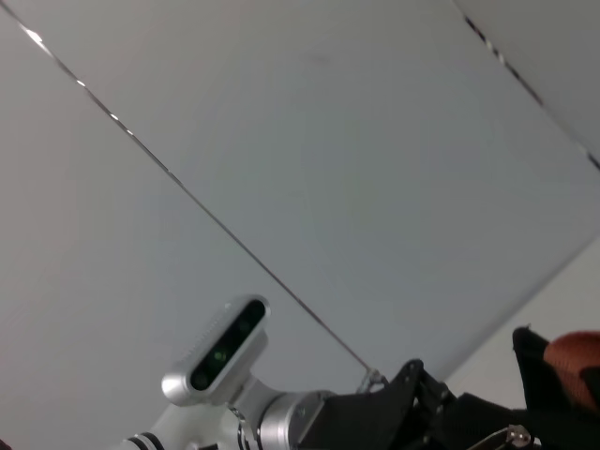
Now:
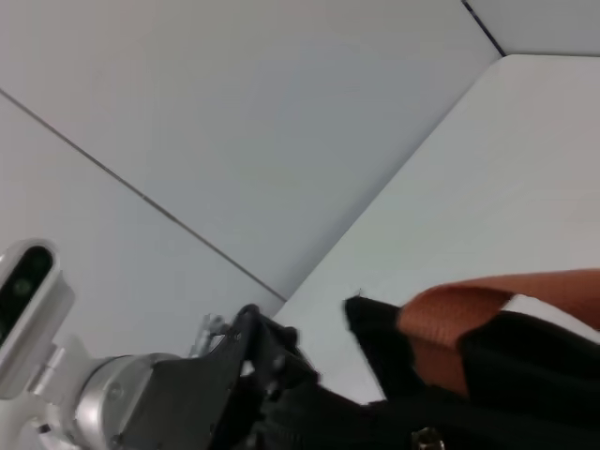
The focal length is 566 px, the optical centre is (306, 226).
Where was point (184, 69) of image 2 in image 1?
[345, 201]
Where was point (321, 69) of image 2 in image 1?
[460, 207]
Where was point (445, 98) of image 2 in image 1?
[580, 240]
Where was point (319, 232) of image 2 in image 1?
[450, 352]
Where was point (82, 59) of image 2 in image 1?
[270, 190]
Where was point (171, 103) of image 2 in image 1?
[331, 227]
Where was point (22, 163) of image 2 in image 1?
[214, 264]
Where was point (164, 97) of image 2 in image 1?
[327, 221]
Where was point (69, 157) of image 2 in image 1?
[249, 263]
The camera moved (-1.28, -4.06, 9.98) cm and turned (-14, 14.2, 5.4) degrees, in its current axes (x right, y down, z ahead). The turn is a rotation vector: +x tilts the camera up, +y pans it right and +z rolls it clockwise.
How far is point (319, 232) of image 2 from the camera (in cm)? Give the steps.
Match in image 1: (450, 352)
Lens distortion: small
Without the rotation = (450, 352) rotated by (14, -14.2, -5.4) degrees = (309, 203)
Parallax in y = 203 - 232 = -29 px
Pixels from centre = 203 - 226 = -23 px
Depth = (focal length * move down - pixels from centre * move ahead) / parallax = (566 * (-4.06) - (-23) * 9.98) / (-29) = (-2297.96 - (-229.54)) / (-29) = -2068.42 / (-29) = 71.3 cm
